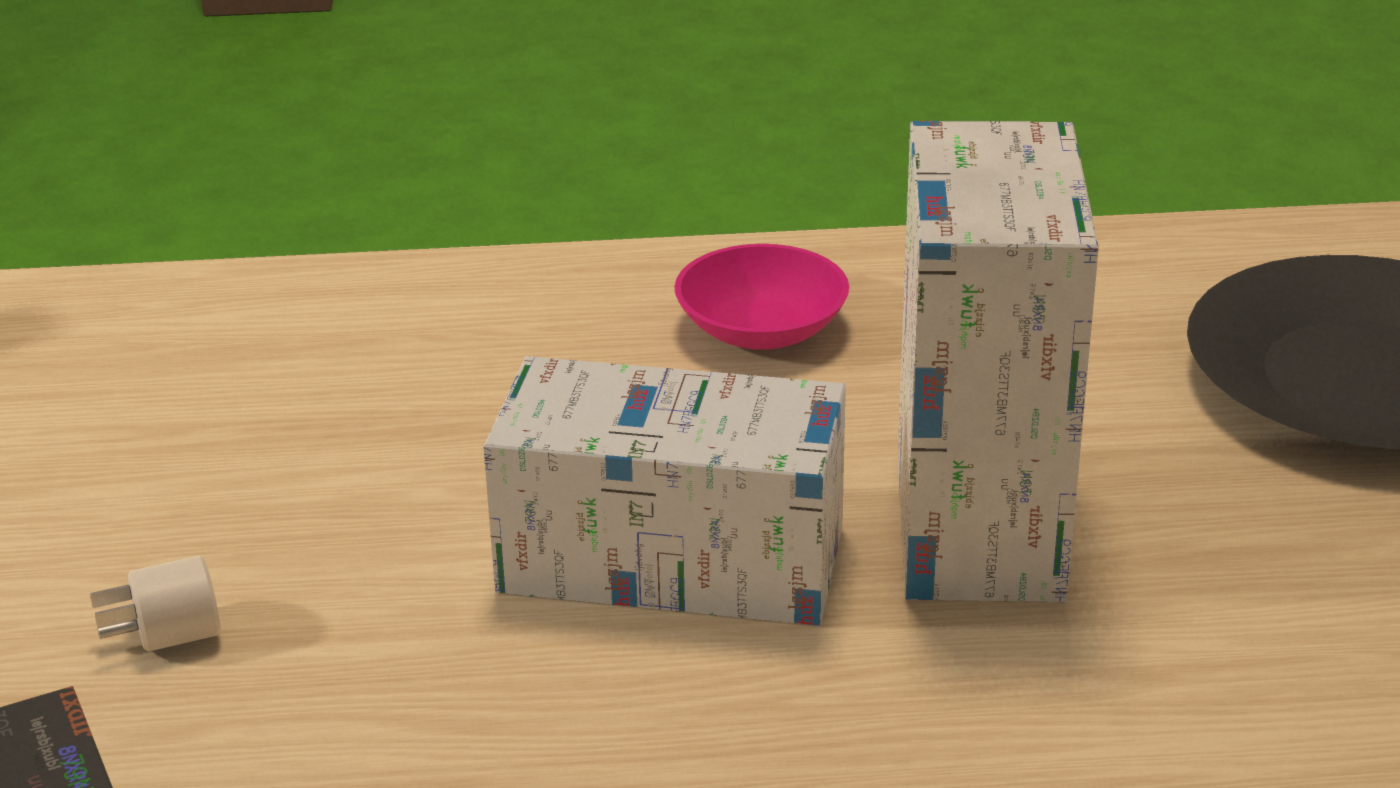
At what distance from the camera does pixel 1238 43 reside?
10.912ft

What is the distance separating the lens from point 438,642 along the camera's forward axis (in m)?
0.88

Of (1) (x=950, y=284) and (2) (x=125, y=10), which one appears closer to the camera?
(1) (x=950, y=284)

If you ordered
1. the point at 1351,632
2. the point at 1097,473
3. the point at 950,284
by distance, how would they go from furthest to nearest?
the point at 1097,473 > the point at 1351,632 > the point at 950,284

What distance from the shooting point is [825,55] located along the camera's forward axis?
10.872 feet

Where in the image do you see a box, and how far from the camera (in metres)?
(993, 359), 0.834 metres

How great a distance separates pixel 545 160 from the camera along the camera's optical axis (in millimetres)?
3050

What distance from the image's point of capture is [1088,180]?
297.7 centimetres

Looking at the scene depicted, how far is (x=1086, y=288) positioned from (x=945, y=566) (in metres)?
0.13

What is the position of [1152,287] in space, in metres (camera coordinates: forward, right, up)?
(1.095, 0.216, 0.051)

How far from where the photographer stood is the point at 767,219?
2.90 m

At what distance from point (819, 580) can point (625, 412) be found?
0.10 meters

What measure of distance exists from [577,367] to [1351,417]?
34.1 cm

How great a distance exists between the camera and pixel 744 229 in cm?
288.2

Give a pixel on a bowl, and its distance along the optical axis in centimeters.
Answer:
(761, 294), 108.6 centimeters

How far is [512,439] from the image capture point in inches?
34.16

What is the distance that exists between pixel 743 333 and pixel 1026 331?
0.22 meters

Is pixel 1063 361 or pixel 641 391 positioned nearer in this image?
pixel 1063 361

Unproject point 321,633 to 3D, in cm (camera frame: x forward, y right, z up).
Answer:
(88.5, -14.6, -9.2)
